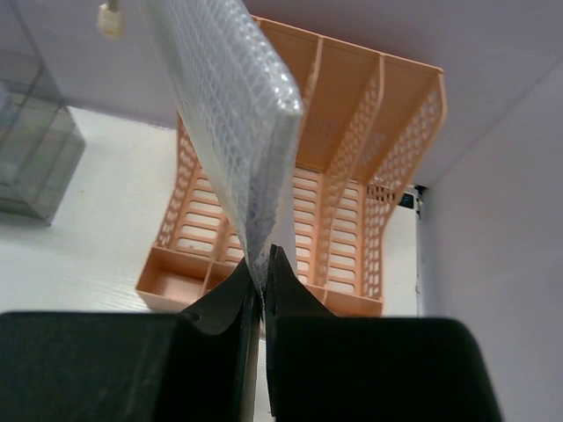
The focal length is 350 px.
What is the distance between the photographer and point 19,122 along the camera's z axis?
44.4cm

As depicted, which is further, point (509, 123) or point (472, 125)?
point (472, 125)

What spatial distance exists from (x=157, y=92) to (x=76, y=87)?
154 millimetres

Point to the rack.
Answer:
[343,211]

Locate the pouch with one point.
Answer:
(233, 132)

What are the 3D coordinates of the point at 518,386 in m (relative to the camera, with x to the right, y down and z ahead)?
(0.275, 0.198, 0.396)

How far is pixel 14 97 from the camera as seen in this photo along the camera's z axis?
1.435 ft

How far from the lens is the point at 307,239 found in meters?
0.60

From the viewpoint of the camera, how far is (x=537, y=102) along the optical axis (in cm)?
46.0

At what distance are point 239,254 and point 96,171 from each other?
28.9 cm

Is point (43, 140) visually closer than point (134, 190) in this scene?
Yes

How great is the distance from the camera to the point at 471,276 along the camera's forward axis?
0.52 m

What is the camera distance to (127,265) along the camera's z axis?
1.727ft

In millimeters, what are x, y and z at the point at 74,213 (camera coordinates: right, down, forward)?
(-335, -5, 551)

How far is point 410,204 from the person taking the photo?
26.77 inches

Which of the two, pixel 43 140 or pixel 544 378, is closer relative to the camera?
pixel 544 378

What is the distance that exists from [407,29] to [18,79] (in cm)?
50.5

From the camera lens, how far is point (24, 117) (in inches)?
17.68

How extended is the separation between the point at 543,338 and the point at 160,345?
475mm
